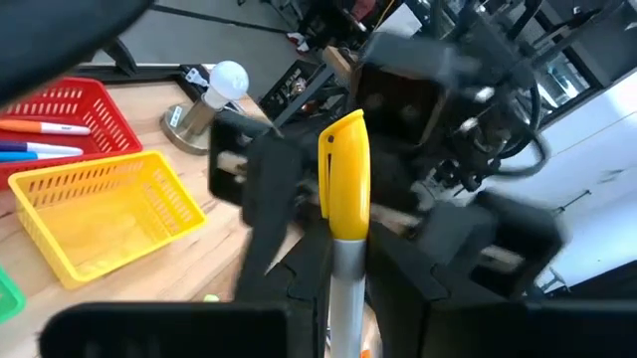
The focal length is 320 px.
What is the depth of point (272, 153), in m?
0.16
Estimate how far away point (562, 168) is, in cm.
352.7
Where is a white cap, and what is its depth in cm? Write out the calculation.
Location: (229, 81)
Edges: (209, 80), (246, 91)
Size in pixels = √((246 − 209)² + (91 − 80)²) = 39 px
True size ≈ 5.7 cm
Depth = focal length × true size ÷ size in pixels = 320 × 5.7 ÷ 39 = 46.8 cm
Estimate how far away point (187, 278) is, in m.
0.39
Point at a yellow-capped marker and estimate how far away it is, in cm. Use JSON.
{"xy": [343, 140], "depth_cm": 9.3}
